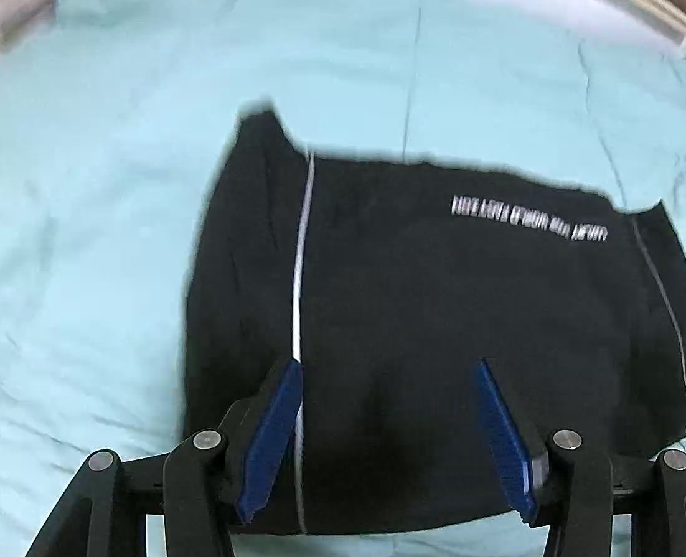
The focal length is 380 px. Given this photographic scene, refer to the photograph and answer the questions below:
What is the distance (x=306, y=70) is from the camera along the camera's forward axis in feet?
1.675

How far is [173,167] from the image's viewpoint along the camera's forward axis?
40.0cm

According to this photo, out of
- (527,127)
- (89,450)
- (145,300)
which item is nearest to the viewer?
(89,450)

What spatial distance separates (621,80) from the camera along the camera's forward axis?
62.1cm

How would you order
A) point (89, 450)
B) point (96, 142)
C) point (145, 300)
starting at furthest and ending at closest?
point (96, 142), point (145, 300), point (89, 450)

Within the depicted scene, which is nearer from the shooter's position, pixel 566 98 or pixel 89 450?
pixel 89 450

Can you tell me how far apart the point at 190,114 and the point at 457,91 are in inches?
15.94

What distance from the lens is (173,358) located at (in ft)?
1.015

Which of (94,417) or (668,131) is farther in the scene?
(668,131)

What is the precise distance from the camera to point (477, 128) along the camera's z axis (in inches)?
20.00

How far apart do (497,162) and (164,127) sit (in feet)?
1.456

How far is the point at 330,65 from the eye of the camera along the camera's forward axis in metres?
0.526

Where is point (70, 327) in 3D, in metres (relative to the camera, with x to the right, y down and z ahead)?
(-0.275, 0.050, 0.312)

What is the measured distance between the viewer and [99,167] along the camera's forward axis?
1.276 feet

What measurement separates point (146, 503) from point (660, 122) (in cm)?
99.5

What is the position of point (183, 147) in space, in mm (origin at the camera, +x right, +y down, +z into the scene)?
(-195, -153, 414)

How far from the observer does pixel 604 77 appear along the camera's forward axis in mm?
623

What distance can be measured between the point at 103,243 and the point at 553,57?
868mm

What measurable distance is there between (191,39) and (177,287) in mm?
460

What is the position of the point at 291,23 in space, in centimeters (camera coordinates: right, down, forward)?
(-10.7, -44.7, 57.3)

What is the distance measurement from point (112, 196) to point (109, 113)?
16.0cm

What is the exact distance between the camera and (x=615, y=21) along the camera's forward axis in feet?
2.168

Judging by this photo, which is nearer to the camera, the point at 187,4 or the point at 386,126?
the point at 386,126
